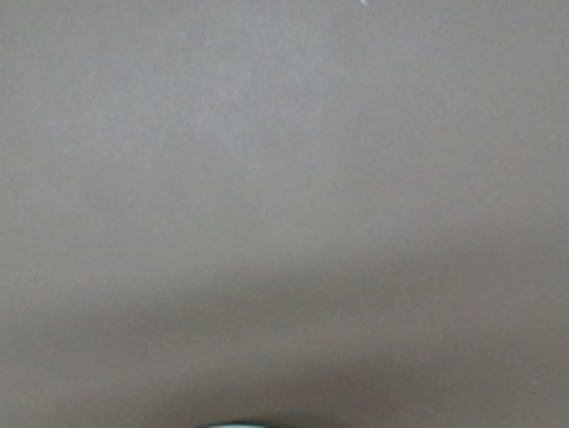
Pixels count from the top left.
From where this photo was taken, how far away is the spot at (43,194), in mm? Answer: 512
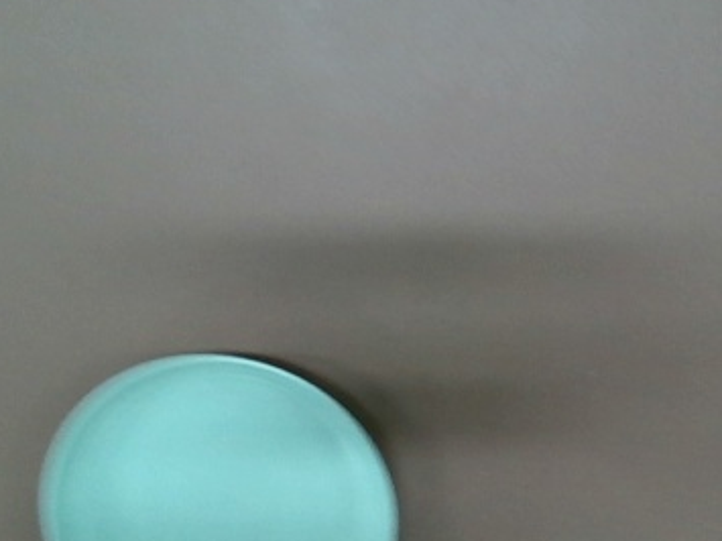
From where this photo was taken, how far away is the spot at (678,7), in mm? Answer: 405
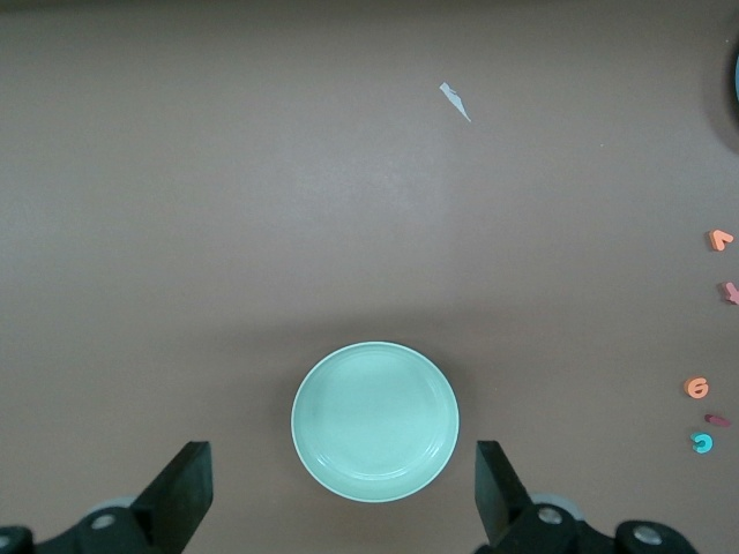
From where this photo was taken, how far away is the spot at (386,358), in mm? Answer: 535
